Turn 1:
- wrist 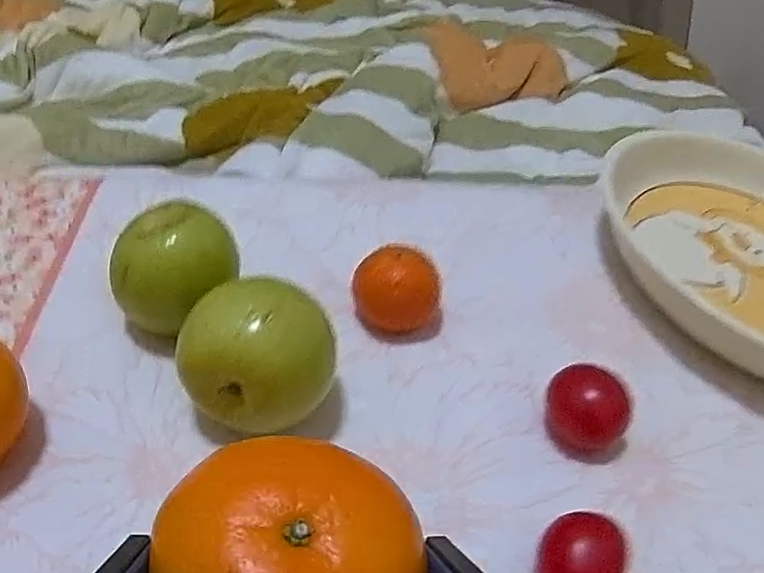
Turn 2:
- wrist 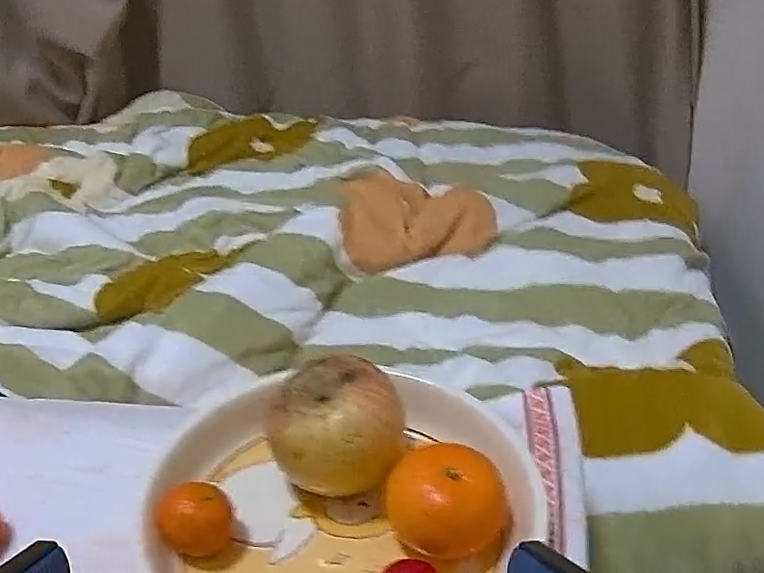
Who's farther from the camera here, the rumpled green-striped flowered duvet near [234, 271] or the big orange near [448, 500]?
The rumpled green-striped flowered duvet
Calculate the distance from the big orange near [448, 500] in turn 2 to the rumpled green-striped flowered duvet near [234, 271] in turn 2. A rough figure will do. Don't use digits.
Fifty-six centimetres
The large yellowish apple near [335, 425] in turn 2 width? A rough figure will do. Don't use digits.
Seven centimetres
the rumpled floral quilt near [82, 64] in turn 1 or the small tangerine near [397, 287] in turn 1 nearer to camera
The small tangerine
